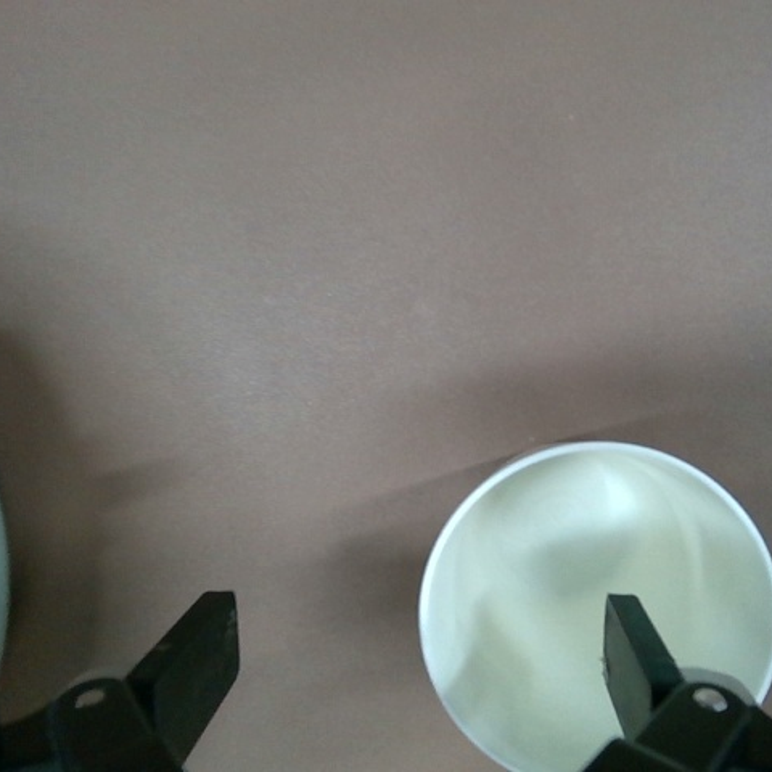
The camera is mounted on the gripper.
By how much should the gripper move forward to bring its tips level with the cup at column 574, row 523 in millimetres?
50
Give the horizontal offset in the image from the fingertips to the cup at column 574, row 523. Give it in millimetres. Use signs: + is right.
49
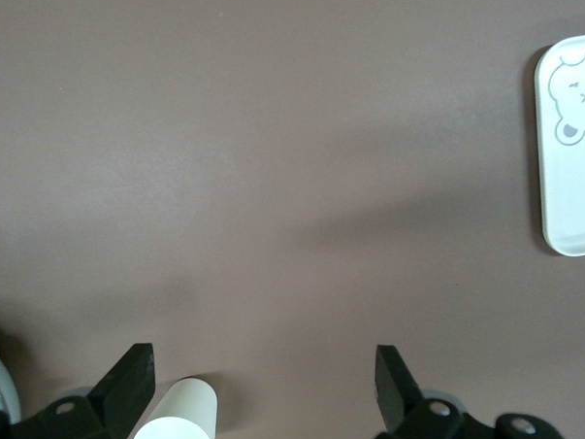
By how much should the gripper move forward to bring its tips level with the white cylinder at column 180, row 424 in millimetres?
168
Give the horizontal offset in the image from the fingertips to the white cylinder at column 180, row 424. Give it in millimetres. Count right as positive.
-89
